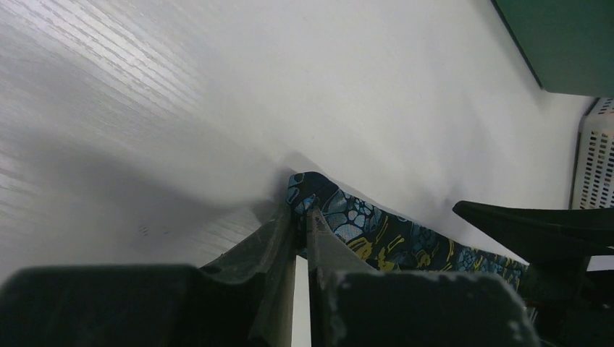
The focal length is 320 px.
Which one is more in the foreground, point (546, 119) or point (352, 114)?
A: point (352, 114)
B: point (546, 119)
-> A
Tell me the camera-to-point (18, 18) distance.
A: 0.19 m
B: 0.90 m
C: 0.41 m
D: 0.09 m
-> D
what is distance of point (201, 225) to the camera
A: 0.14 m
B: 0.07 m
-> A
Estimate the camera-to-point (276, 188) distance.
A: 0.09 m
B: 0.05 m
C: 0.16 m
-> C
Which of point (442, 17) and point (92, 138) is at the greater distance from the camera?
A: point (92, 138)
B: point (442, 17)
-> B
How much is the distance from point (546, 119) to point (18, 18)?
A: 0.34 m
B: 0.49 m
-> B
